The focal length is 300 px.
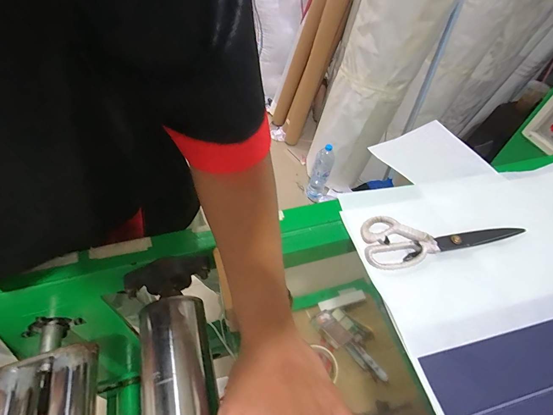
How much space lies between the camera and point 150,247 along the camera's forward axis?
0.401m

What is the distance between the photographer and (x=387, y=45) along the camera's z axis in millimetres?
1151

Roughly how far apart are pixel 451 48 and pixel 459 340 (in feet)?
4.555

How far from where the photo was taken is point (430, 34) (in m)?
1.062

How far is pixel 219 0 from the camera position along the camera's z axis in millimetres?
193

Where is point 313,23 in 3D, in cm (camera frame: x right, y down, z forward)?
(20.5, -100.4, 166.4)

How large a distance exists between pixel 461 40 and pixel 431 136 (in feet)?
3.060

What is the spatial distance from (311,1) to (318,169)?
0.931m

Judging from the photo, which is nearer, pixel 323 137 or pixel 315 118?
pixel 323 137

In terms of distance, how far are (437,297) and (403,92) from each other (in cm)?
109.5

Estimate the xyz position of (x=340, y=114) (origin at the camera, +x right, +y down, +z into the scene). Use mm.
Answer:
(293, -430, 1403)

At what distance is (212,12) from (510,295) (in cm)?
46.7

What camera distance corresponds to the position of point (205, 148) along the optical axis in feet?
0.787

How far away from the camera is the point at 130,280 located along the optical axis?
39.0 cm

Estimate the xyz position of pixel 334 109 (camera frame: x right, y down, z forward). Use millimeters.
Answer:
(276, -467, 1453)

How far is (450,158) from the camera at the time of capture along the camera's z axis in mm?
583

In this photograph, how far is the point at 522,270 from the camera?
42.4cm

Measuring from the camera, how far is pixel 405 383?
0.664 meters

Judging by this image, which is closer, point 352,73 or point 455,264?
point 455,264

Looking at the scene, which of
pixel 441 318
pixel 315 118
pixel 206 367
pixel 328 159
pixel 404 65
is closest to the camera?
pixel 206 367

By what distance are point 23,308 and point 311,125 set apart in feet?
6.009

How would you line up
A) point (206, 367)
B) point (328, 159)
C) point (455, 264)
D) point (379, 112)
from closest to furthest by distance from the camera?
1. point (206, 367)
2. point (455, 264)
3. point (379, 112)
4. point (328, 159)

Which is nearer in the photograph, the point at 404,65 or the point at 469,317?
the point at 469,317
